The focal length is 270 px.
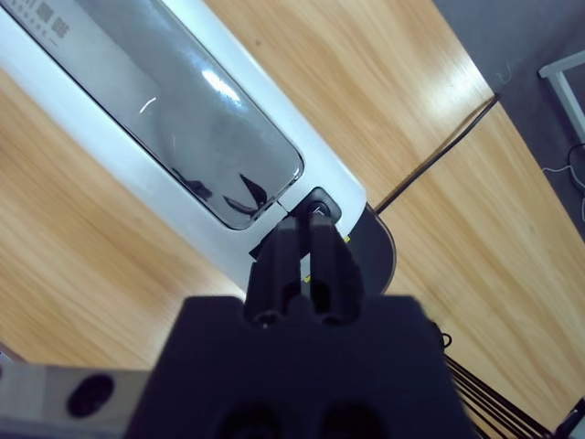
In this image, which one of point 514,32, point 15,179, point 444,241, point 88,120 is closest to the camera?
point 88,120

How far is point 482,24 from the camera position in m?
1.19

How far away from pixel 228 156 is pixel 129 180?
1.93 inches

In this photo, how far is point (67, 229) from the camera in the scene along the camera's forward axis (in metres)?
0.30

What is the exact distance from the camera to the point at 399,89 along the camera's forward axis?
0.37 m

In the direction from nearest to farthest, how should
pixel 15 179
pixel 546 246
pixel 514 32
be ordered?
pixel 15 179 → pixel 546 246 → pixel 514 32

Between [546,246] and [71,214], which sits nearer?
[71,214]

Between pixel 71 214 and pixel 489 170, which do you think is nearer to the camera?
pixel 71 214

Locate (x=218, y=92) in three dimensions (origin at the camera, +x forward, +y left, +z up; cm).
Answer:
(12.1, 3.6, 6.2)

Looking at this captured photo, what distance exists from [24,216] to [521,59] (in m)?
1.84

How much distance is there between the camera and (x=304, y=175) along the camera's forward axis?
13.1cm

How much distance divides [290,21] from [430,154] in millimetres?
253

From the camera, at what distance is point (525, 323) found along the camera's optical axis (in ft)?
1.51

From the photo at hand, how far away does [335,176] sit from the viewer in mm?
139

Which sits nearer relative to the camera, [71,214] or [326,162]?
[326,162]

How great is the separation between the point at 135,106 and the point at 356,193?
110 millimetres

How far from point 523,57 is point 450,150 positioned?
4.580 feet

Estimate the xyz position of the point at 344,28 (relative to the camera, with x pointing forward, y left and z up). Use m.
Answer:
(0.344, -0.056, 0.259)

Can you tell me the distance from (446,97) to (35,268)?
561mm

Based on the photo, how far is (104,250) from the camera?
0.31 m

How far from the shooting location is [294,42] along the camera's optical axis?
33.3cm

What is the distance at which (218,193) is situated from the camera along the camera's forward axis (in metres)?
0.12

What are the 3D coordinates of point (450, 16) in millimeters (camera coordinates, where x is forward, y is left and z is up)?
(1152, -650, 933)
